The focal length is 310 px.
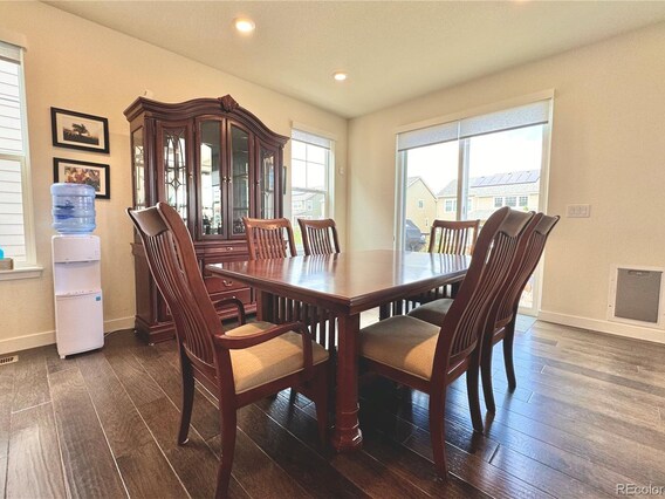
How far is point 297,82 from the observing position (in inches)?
140

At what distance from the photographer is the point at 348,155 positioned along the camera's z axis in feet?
16.1

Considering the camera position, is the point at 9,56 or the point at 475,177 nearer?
the point at 9,56

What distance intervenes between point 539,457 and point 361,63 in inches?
131

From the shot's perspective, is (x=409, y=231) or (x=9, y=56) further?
(x=409, y=231)

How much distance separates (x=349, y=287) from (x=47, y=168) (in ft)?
8.76

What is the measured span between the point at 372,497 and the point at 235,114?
9.76ft

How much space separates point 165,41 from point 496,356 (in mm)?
3869

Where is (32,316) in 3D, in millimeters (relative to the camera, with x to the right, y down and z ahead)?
(-2337, 524, 2285)

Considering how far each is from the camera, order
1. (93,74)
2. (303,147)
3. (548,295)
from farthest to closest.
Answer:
(303,147) > (548,295) > (93,74)

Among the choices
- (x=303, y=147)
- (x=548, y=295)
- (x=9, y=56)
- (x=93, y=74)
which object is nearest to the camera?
(x=9, y=56)

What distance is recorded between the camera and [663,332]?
2707mm

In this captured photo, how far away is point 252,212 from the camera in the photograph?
3.08 metres

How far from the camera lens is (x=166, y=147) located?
8.27ft

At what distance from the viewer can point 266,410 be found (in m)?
1.62

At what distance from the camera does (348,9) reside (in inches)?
92.2

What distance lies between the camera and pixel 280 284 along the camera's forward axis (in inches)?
49.0

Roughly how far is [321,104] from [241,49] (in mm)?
1575

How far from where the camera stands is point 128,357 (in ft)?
7.13

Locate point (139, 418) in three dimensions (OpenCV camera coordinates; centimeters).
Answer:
(-96, 84, 149)

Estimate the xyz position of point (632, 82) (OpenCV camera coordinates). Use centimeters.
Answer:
(254, -141, 276)

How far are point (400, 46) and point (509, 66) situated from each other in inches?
50.5

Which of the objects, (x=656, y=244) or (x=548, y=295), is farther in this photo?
(x=548, y=295)
